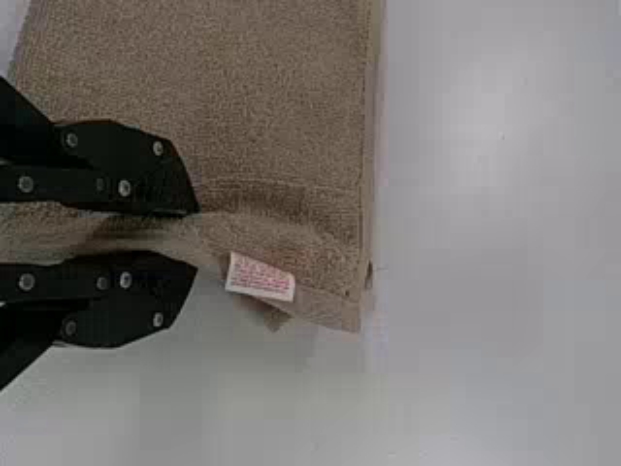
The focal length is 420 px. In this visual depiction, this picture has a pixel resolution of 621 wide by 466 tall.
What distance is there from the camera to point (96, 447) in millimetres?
177

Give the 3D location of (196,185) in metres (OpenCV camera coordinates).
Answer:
(-0.053, -0.023, 0.203)

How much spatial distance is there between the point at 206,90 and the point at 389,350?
162 millimetres

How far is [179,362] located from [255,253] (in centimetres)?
6.0

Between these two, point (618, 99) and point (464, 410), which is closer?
point (464, 410)

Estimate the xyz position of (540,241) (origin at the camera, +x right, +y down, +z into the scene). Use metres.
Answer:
(0.148, 0.006, 0.260)

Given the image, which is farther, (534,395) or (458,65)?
(458,65)

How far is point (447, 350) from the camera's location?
0.226m

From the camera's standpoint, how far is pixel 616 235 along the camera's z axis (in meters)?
0.277

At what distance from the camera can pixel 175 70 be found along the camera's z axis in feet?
0.704

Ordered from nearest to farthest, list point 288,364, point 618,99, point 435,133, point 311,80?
point 288,364, point 311,80, point 435,133, point 618,99

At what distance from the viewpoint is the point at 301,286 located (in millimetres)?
195

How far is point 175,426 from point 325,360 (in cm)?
7.2

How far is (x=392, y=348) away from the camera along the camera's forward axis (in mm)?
218

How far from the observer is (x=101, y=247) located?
6.89 inches

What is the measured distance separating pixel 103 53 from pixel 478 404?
26.2 cm

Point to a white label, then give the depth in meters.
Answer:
[261, 278], 0.179 meters

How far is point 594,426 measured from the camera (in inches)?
9.26
